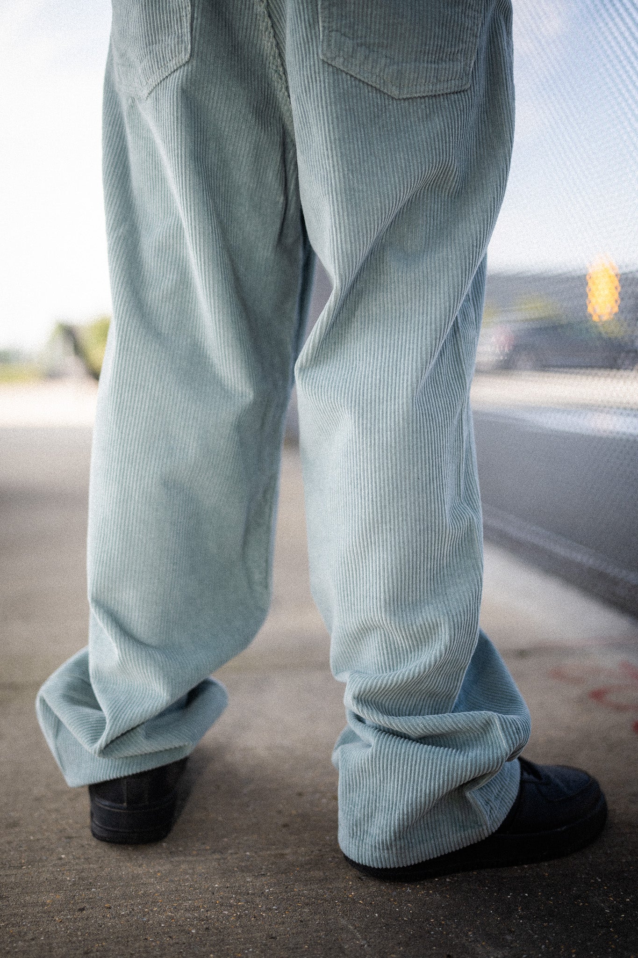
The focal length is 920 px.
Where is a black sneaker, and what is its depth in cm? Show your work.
Location: (525, 828)
Opposite edges: (376, 877), (602, 793)
Size in pixels = sqrt((602 - 376)^2 + (877 - 793)^2) = 241 px
True size ≈ 24.2 cm
Distance from the camera = focal length * true size / size in pixels = 920 * 24.2 / 241 = 92.4 cm
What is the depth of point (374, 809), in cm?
87.3
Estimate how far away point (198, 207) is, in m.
0.875
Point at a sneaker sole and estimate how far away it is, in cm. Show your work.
Location: (132, 823)
Opposite edges: (91, 825), (173, 821)
Size in pixels = sqrt((173 - 91)^2 + (825 - 821)^2) = 82 px
True size ≈ 8.4 cm
Distance from the camera = focal length * true size / size in pixels = 920 * 8.4 / 82 = 94.2 cm
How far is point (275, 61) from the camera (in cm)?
87.7
